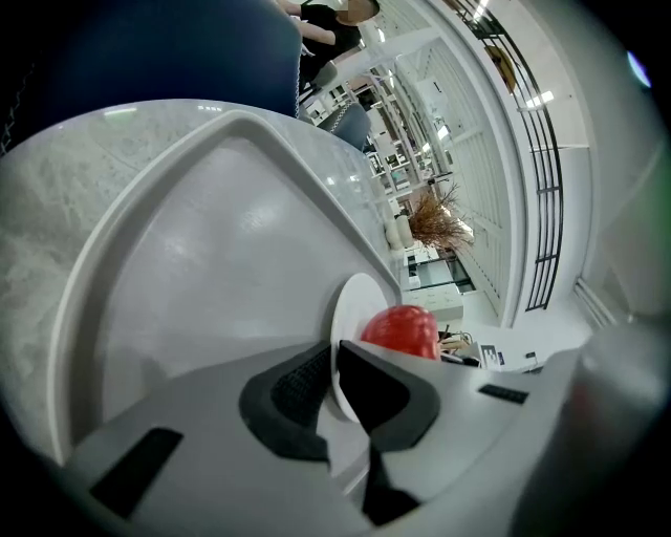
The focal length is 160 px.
how far away is the apple at <401, 329> from the camera in this shot
No need to be exact. Use a full sentence. The apple at <401, 329> lies at roughly 12 cm from the camera.
Relative to the camera, is point <373, 324> farther off than point <251, 242>? Yep.
Distance of point <223, 220> from camera < 4 cm? Nope.
What's the camera's distance to point <345, 266>? No need to be exact. Use a full sentence. Point <345, 266> sits 18 cm from the camera.
Give the depth of point <374, 231> relative to the camera. No need to be exact. Use a full sentence. The image puts point <374, 231> at a depth of 39 cm.
